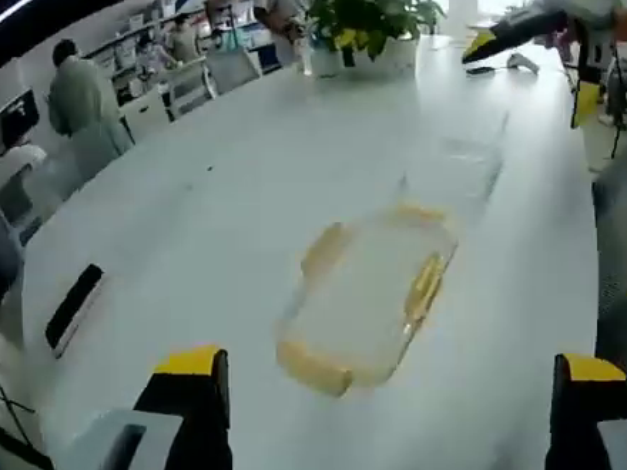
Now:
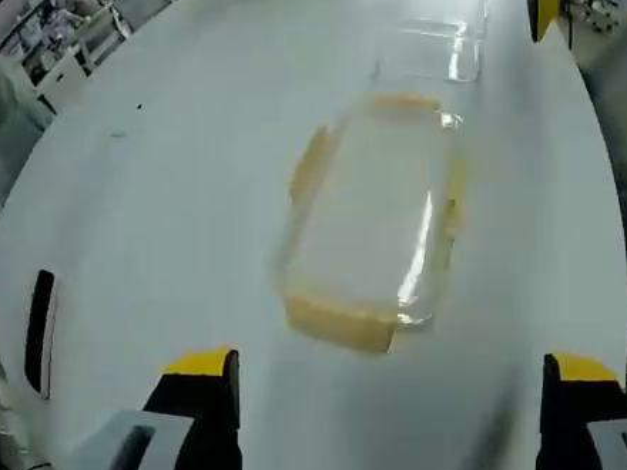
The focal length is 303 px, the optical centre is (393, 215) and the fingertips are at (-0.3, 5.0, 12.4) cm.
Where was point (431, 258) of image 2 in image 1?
[401, 333]
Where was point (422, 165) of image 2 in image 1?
[415, 264]
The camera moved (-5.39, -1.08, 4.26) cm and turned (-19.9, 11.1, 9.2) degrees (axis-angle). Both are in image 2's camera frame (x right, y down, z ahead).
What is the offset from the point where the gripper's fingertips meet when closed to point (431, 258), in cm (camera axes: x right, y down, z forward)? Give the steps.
Match in image 1: (401, 333)
Lens distortion: small
Without the rotation = (401, 333) rotated by (19.9, -11.1, -9.2) degrees = (353, 225)
Shift in x = 353 - 431 = -78 px
Pixels from centre = 353 - 393 = -40 px
Depth = (focal length * move right - pixels from centre * move ahead) / shift = (303 * (-5.39) - (-40) * 4.26) / (-78) = (-1633.17 - (-170.4)) / (-78) = -1462.77 / (-78) = 18.8 cm
Right of the camera = (x - centre x) * depth / focal length = (431 - 393) * 18.8 / 303 = 2.4 cm
Down from the camera = (y - centre y) * depth / focal length = (258 - 215) * 18.8 / 303 = 2.7 cm
From the fingertips = (right, down, depth) - fingertips = (2.4, 2.7, 18.8) - (-0.3, 5.0, 12.4) = (2.7, -2.3, 6.4) cm
Is that point where the fingertips would close? no
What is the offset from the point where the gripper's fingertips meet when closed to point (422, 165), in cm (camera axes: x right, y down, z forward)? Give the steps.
Match in image 1: (415, 264)
Lens distortion: small
Without the rotation = (415, 264) rotated by (19.9, -11.1, -9.2) degrees = (355, 158)
Shift in x = 355 - 422 = -67 px
Pixels from centre = 355 - 393 = -38 px
Depth = (focal length * move right - pixels from centre * move ahead) / shift = (303 * (-5.39) - (-38) * 4.26) / (-67) = (-1633.17 - (-161.88)) / (-67) = -1471.29 / (-67) = 22.0 cm
Right of the camera = (x - centre x) * depth / focal length = (422 - 393) * 22.0 / 303 = 2.1 cm
Down from the camera = (y - centre y) * depth / focal length = (165 - 215) * 22.0 / 303 = -3.6 cm
From the fingertips = (right, down, depth) - fingertips = (2.1, -3.6, 22.0) - (-0.3, 5.0, 12.4) = (2.4, -8.6, 9.6) cm
Is that point where the fingertips would close? no
